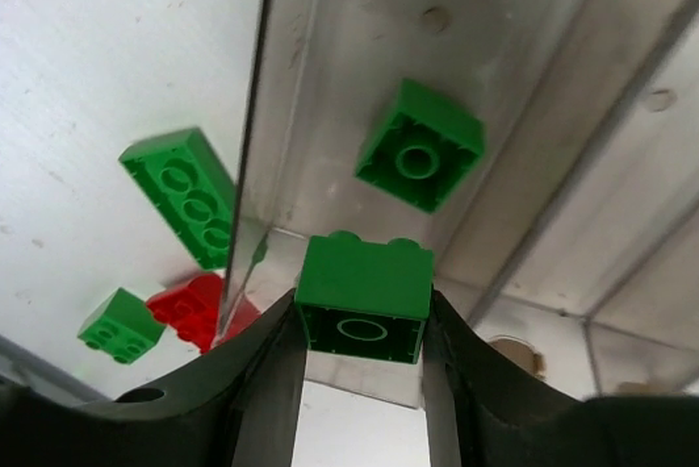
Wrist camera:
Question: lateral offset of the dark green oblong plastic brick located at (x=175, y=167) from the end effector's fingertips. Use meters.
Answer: Just about 0.077 m to the left.

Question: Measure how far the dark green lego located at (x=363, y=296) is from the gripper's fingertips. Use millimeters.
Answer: 20 mm from the fingertips.

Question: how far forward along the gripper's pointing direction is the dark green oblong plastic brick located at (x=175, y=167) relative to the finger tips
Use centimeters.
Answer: About 6.6 cm along the axis.

